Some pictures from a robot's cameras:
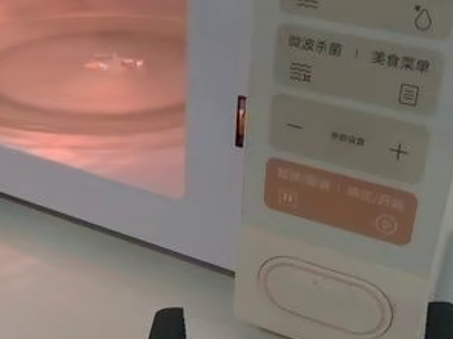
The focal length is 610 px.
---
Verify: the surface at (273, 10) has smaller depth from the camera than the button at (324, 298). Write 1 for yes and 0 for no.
1
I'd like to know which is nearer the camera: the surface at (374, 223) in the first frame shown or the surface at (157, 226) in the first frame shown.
the surface at (374, 223) in the first frame shown
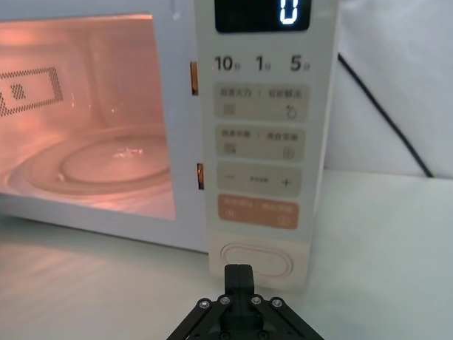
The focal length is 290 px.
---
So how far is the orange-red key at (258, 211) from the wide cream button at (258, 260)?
approximately 1.8 inches
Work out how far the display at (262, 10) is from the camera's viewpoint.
approximately 6.3 inches
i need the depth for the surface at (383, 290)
approximately 10.1 inches
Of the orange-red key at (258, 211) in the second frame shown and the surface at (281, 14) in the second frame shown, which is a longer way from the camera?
the orange-red key at (258, 211) in the second frame shown
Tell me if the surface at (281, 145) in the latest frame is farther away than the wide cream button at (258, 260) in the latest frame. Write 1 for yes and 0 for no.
0
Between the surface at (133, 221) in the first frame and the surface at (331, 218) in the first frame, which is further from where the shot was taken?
the surface at (133, 221) in the first frame
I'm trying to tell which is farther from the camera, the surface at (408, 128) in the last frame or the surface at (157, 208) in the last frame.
the surface at (408, 128) in the last frame
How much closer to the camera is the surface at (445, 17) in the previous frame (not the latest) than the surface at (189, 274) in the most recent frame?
3.7 inches
